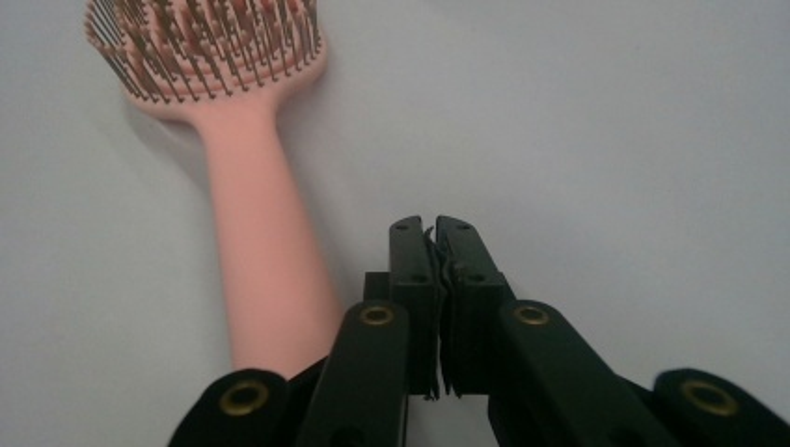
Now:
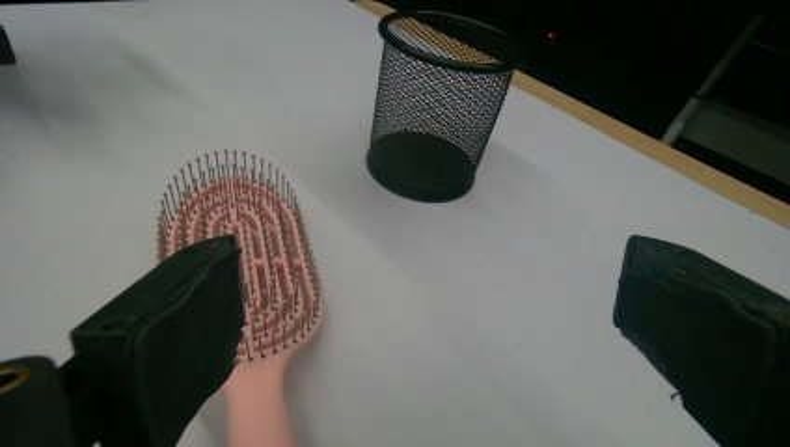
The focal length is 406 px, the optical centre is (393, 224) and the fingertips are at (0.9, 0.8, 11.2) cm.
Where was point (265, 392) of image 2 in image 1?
[252, 127]
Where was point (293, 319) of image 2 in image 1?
[285, 53]
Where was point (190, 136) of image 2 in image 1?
out of view
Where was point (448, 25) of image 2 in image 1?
out of view
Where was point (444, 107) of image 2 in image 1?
out of view
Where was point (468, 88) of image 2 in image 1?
out of view
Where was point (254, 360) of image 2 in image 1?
[234, 94]
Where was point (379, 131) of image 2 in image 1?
out of view
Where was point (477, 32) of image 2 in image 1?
out of view
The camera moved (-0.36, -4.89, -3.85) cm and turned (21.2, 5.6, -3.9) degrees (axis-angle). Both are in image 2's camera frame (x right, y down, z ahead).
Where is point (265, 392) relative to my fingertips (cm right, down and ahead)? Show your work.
Match in image 1: (252, 127)
Lens distortion: small
With the camera's turn undone = (252, 127) rotated by (-21.2, -5.6, 3.9) degrees = (211, 268)
Parallax in y = 268 - 392 = -124 px
Pixels from centre = 268 - 224 = 44 px
Depth = (focal length × move down - pixels from centre × move ahead) / parallax = (406 × (-4.89) - 44 × (-3.85)) / (-124) = (-1985.34 - (-169.4)) / (-124) = -1815.94 / (-124) = 14.6 cm
Right of the camera = (x - centre x) × depth / focal length = (265 - 393) × 14.6 / 406 = -4.6 cm
Down from the camera = (y - centre y) × depth / focal length = (392 - 224) × 14.6 / 406 = 6.0 cm
Offset = (right, down, depth) - fingertips = (-4.6, 6.0, 14.6) - (0.9, 0.8, 11.2) = (-5.5, 5.2, 3.4) cm
Between the fingers? no
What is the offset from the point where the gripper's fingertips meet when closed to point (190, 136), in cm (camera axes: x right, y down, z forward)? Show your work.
Match in image 1: out of view, so can't triangulate
Estimated depth ≈ 29.2 cm
Right of the camera = (x - centre x) × depth / focal length = (190 - 393) × 29.2 / 406 = -14.6 cm
Down from the camera = (y - centre y) × depth / focal length = (136 - 224) × 29.2 / 406 = -6.3 cm
Offset = (right, down, depth) - fingertips = (-14.6, -6.3, 29.2) - (0.9, 0.8, 11.2) = (-15.5, -7.1, 18.0) cm
Between the fingers? no
